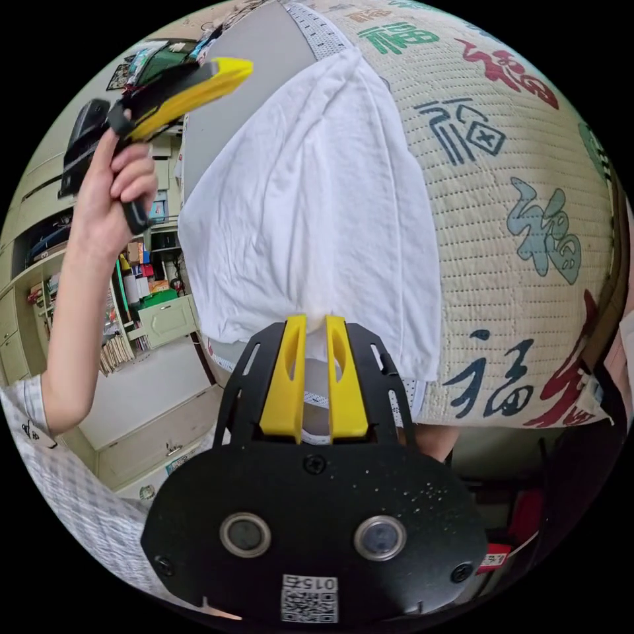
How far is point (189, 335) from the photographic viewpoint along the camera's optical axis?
2577mm

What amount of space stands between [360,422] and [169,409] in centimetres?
359.6

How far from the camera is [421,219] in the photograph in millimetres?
157

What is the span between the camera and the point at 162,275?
2024mm

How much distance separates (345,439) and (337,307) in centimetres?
18.6

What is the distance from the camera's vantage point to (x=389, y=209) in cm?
16.7

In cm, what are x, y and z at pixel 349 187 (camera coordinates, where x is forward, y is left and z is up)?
(17.8, -3.4, 15.3)

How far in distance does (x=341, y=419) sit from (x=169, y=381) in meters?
3.39

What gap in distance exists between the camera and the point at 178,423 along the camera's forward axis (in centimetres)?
200.9

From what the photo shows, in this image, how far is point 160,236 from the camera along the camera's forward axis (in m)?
1.62

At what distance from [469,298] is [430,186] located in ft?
0.40

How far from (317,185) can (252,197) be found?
127mm

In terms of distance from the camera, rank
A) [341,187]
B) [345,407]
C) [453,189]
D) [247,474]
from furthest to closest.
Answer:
[341,187] > [453,189] > [345,407] > [247,474]

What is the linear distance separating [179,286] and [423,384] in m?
3.15

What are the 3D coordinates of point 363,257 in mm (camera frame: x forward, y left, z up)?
(198, -50, 74)

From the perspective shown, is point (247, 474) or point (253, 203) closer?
point (247, 474)

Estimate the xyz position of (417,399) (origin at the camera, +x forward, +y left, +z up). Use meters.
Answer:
(0.220, -0.132, -0.103)

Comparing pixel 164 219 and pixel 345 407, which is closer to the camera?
pixel 345 407

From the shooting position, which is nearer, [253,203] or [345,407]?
[345,407]

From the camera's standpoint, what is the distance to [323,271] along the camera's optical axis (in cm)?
22.7

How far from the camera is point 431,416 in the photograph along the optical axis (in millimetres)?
222

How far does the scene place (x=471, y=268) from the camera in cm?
14.6

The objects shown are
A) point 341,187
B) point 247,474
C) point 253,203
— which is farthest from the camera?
point 253,203
